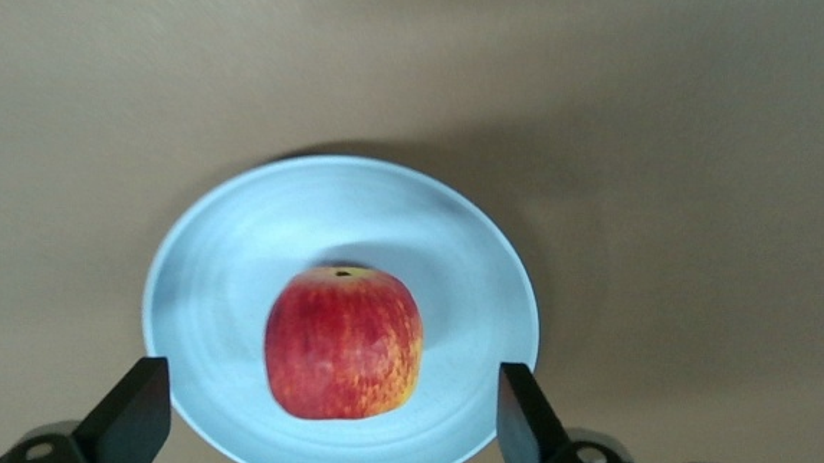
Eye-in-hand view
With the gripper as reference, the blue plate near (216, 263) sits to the left.
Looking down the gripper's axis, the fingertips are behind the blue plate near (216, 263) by 0.123 metres.
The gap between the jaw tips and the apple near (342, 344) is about 0.052 metres.
